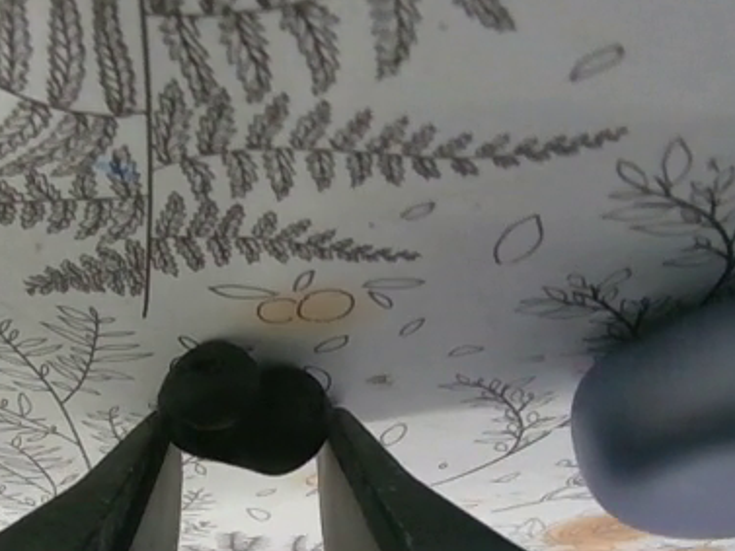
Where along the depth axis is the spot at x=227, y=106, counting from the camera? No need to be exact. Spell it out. Eight centimetres.
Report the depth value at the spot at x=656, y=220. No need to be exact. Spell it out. Eleven centimetres.
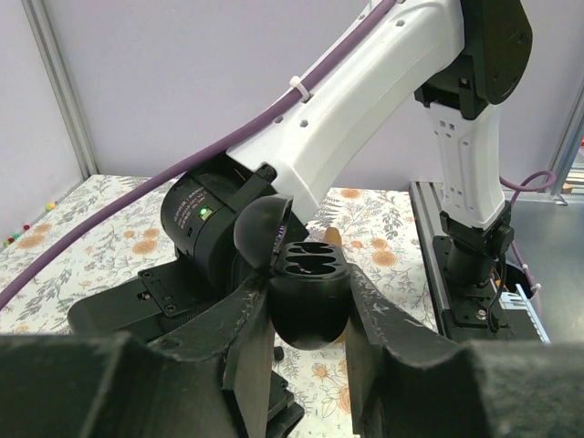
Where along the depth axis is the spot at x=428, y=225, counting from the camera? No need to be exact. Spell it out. Seventy-two centimetres.
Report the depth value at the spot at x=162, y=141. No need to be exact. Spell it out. Eighty-eight centimetres.
